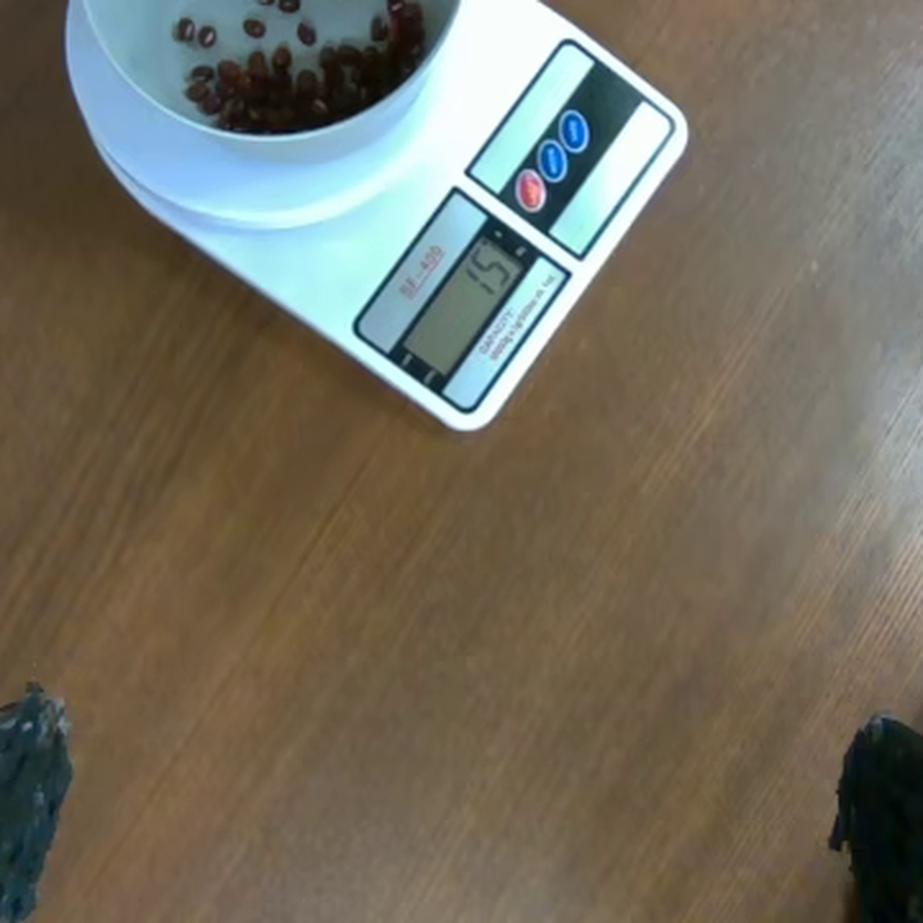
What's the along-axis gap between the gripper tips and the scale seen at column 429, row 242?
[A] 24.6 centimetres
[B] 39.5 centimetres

A

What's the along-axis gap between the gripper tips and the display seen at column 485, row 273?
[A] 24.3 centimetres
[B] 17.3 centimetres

A

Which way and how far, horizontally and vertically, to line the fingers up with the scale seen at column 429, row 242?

1.5 centimetres left; 0.9 centimetres up

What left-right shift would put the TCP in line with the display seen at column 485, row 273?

0.7 centimetres right

